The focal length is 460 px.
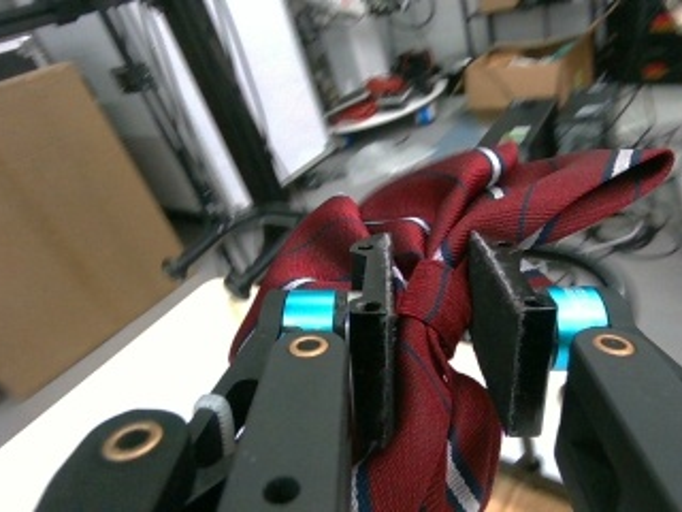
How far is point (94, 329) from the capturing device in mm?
1824

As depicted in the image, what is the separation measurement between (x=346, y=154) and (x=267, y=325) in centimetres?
265.4

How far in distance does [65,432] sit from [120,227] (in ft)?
4.851

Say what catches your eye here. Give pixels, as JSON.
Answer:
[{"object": "red striped tie", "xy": [444, 225]}]

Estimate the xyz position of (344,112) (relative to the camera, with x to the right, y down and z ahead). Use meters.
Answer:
(0.025, -0.835, 2.696)

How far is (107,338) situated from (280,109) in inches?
47.97

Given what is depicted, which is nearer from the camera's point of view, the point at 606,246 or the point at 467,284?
the point at 467,284

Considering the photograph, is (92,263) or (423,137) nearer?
(92,263)

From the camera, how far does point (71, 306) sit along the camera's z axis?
1.749 m

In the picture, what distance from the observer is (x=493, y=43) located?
2.953 metres

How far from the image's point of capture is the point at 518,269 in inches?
3.53

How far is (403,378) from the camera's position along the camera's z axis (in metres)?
0.090

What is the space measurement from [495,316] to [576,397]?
24 mm

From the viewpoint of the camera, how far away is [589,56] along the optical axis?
2.266 metres

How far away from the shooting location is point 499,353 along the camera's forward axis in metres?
0.087

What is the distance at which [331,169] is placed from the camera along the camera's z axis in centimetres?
253.3

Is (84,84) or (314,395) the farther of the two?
(84,84)

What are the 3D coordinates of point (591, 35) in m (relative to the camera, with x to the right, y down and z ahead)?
(1.269, -1.119, 2.227)
